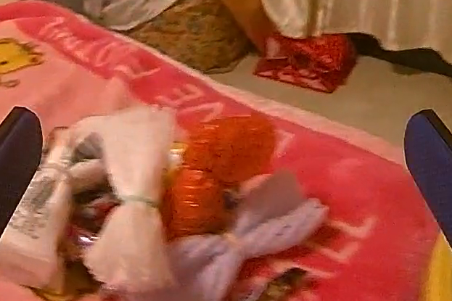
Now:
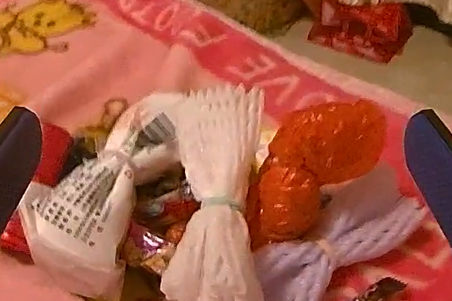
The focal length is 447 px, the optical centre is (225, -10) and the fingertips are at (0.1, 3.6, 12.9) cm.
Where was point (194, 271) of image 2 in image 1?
[112, 253]
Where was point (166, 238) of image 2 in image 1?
[100, 237]
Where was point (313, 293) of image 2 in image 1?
[223, 278]
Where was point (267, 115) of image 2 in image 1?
[181, 129]
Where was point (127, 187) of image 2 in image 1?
[65, 193]
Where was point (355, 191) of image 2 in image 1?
[258, 192]
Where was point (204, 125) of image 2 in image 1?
[125, 138]
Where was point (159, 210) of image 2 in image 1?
[92, 213]
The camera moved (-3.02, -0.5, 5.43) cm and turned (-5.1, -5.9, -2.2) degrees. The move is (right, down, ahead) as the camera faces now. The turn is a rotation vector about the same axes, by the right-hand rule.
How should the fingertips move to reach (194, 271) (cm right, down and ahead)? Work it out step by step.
Match in image 1: (112, 253)
Lens distortion: large, but it mostly cancels out here
With the camera's turn undone = (112, 253) rotated by (5.1, 5.9, 2.2) degrees = (155, 194)
Shift in y = 194 - 271 = -77 px
Pixels from centre = 194 - (-10) = 204 px
Depth = (focal length * move down - pixels from centre * move ahead) / shift = (447 * (-0.5) - 204 * 5.43) / (-77) = (-223.5 - 1107.72) / (-77) = -1331.22 / (-77) = 17.3 cm
Right of the camera ≈ -1.4 cm
Down from the camera ≈ 12.7 cm
From the fingertips = (right, down, depth) - fingertips = (-1.4, 12.7, 17.3) - (0.1, 3.6, 12.9) = (-1.5, 9.1, 4.4) cm
Between the fingers? no
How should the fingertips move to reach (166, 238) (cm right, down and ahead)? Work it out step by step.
Match in image 1: (100, 237)
Lens distortion: too large to triangulate
Depth ≈ 24.1 cm
Right of the camera ≈ -3.6 cm
Down from the camera ≈ 15.2 cm
From the fingertips = (right, down, depth) - fingertips = (-3.6, 15.2, 24.1) - (0.1, 3.6, 12.9) = (-3.7, 11.6, 11.2) cm
Between the fingers? no
